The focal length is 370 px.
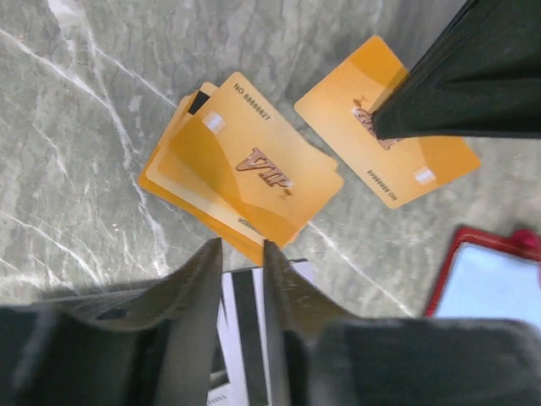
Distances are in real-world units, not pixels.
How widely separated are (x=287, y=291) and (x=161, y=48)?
15.1 cm

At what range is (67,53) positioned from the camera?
17.7 cm

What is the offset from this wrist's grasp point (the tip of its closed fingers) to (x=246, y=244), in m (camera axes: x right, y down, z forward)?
(-0.002, 0.006, 0.060)

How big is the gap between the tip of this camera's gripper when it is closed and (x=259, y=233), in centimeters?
5.8

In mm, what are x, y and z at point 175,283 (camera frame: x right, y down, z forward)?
(-25, 21, 94)

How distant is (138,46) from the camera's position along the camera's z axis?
0.599 feet

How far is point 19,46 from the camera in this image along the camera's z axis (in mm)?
172

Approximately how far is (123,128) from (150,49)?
43 mm

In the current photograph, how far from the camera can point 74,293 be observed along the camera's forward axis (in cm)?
19.8

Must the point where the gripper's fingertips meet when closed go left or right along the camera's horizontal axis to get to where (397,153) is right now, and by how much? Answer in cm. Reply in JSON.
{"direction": "right", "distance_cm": 7.8}

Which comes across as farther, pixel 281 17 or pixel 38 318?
pixel 281 17

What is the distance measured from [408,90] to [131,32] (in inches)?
5.41

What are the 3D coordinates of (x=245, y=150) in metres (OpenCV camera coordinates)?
(-0.013, -0.028, 0.194)

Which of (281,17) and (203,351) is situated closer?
(203,351)

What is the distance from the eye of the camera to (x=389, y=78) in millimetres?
173

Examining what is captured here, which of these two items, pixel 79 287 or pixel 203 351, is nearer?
pixel 203 351

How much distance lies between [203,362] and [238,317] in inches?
5.18

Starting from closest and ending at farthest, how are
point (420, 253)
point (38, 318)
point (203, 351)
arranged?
point (38, 318)
point (203, 351)
point (420, 253)

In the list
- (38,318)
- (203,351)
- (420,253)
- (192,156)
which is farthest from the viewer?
(420,253)

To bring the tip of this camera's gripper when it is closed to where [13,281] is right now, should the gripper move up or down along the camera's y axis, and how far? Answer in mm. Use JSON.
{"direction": "down", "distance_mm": 24}

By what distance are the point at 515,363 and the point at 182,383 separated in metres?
0.053

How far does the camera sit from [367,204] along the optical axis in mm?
223

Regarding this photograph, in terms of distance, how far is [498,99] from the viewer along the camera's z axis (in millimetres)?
154

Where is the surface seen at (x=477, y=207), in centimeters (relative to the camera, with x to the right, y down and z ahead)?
(13.2, 0.3, 23.8)

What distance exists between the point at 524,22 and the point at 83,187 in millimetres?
207

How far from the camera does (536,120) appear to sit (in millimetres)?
151

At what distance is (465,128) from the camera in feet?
0.534
